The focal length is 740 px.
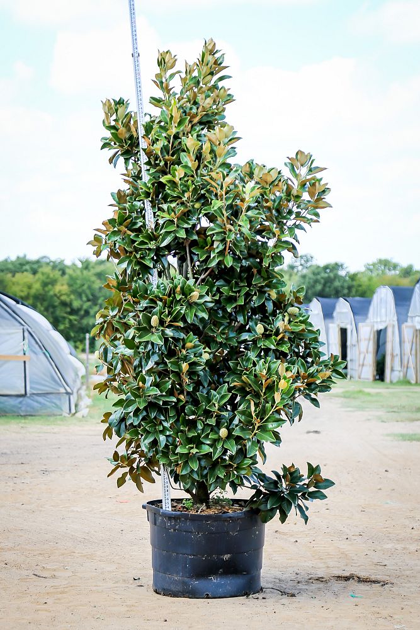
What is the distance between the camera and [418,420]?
1511 centimetres

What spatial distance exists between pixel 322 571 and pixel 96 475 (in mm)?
4786

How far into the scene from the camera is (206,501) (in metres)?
4.79

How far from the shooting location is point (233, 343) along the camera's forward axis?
464cm

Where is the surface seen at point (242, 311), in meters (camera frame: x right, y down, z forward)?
(0.21, -0.02, 4.71)

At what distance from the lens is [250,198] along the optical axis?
4.51 meters

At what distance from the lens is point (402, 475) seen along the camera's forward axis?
971 cm

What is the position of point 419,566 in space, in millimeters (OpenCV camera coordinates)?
(1611, 1938, 5684)

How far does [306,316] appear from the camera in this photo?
4.84m

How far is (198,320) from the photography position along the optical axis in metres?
4.56

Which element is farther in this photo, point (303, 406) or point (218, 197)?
point (303, 406)

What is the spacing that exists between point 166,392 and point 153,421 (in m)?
0.19

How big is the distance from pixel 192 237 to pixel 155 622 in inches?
89.4

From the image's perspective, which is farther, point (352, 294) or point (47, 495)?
point (352, 294)

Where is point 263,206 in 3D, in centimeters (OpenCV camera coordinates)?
(34, -69, 470)

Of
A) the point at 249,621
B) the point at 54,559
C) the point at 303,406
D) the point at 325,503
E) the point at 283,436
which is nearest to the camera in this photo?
the point at 249,621

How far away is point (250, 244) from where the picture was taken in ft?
15.5

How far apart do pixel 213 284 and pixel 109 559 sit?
98.8 inches

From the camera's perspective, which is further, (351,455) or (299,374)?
(351,455)

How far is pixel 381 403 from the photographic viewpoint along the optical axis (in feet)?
60.1

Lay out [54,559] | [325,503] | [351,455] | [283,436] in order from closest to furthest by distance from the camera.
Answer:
[54,559] → [325,503] → [351,455] → [283,436]

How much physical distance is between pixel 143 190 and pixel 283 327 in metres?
1.27

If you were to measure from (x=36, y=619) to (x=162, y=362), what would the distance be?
5.39 ft
